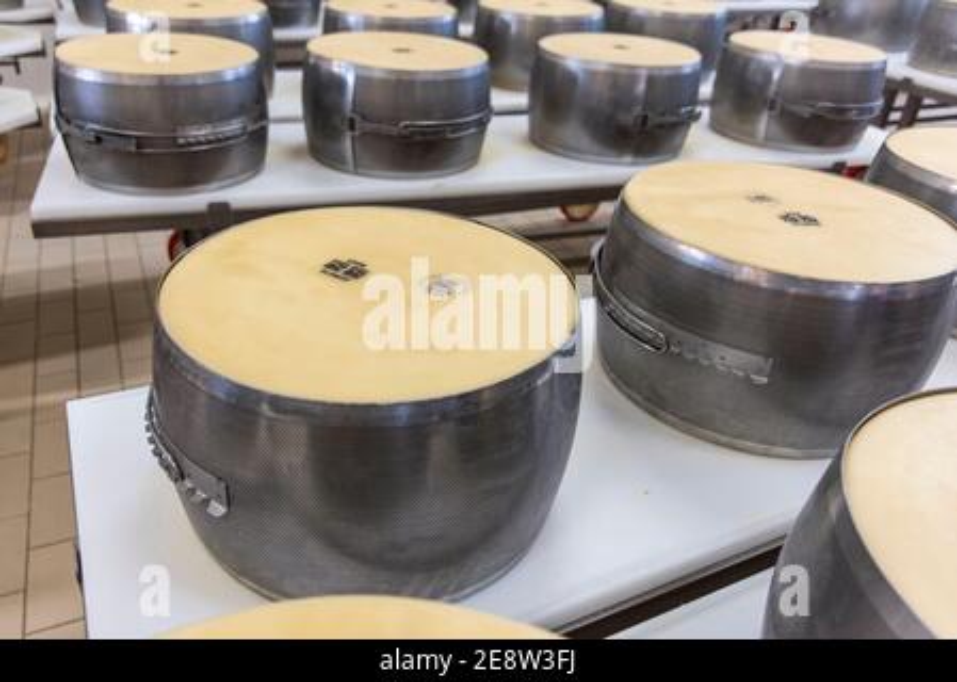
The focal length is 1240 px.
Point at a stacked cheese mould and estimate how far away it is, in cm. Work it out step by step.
Position in the image: (365, 401)
Edge pixels: (152, 388), (574, 414)
Span in pixels = sqrt((574 - 152)^2 + (414 - 388)^2) = 423 px
True span ≈ 47.5 cm
Distance from the camera = focal length * true span / span in pixels = 1240 * 47.5 / 423 = 139.2 cm
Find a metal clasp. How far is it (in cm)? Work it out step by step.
Position in the image: (186, 469)
Edge pixels: (146, 416), (224, 514)
Span in pixels = sqrt((224 - 146)^2 + (514 - 416)^2) = 125 px
True span ≈ 14.2 cm
Distance from the camera = focal length * true span / span in pixels = 1240 * 14.2 / 125 = 140.9 cm
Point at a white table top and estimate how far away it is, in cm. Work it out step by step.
Position in the image: (344, 186)
Edge pixels: (37, 199), (881, 141)
Span in pixels = sqrt((881 - 37)^2 + (199 - 141)^2) = 846 px
True span ≈ 171.2 cm
Distance from the camera = focal length * true span / span in pixels = 1240 * 171.2 / 846 = 250.9 cm
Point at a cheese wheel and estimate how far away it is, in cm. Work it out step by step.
Position in the image: (376, 299)
Edge pixels: (158, 303), (576, 307)
Span in pixels = sqrt((576 - 158)^2 + (307 - 303)^2) = 418 px
True span ≈ 49.8 cm
Distance from the camera = focal length * true span / span in pixels = 1240 * 49.8 / 418 = 147.7 cm
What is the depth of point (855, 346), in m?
1.586
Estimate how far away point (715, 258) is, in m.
1.609
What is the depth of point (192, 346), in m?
1.381
